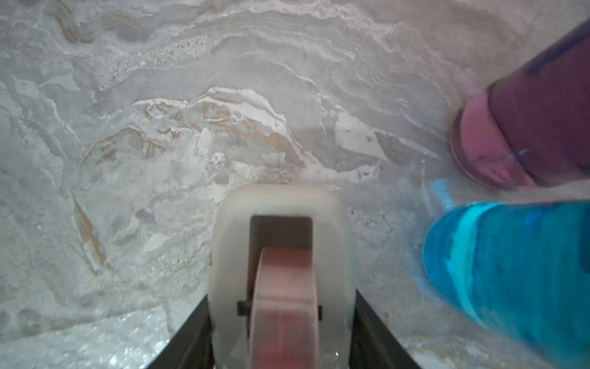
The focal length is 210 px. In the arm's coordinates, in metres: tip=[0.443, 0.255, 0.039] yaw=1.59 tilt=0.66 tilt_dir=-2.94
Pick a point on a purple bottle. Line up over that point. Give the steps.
Purple bottle: pixel (526, 128)
Spot straight below the gripper: (290, 284)
Error right in the image ≈ 0.098 m
Error up in the image ≈ 0.068 m
Image right, in the arm's axes = (cos(yaw), sin(yaw)) = (cos(1.59), sin(1.59)) = (-0.019, 1.000)
Image up, in the arm's axes = (-sin(yaw), cos(yaw)) = (-1.000, -0.019)
Move = error right * image right + error up * image up = 0.098 * (-0.019, 1.000) + 0.068 * (-1.000, -0.019) = (-0.070, 0.097) m
Goal = tip + move = (0.443, 0.255) + (-0.070, 0.097) = (0.373, 0.352) m
Distance to move = sqrt((-0.070)^2 + 0.097^2) = 0.120 m
Lined up before the move (within 0.02 m)? 0.120 >= 0.02, so no
